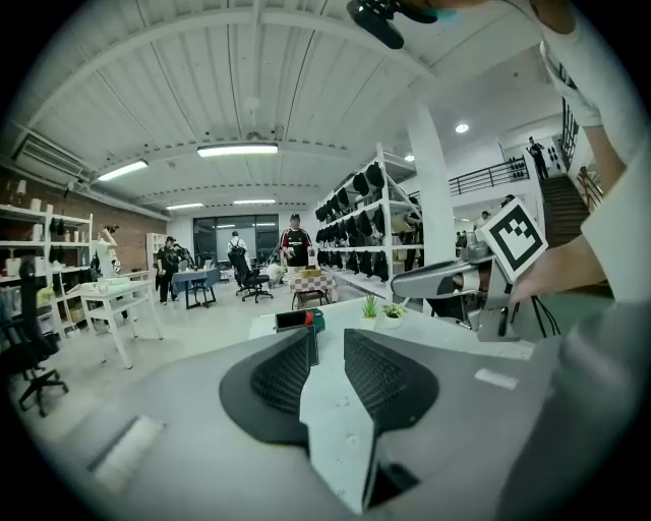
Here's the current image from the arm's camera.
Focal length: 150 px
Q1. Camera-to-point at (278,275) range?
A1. About 394cm

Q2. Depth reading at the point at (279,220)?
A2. About 460cm

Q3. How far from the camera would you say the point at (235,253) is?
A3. About 305cm

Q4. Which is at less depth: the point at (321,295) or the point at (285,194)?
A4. The point at (321,295)

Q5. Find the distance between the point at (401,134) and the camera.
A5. About 202cm

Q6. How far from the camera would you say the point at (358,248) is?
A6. About 172cm

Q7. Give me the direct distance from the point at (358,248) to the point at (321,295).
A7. About 97cm

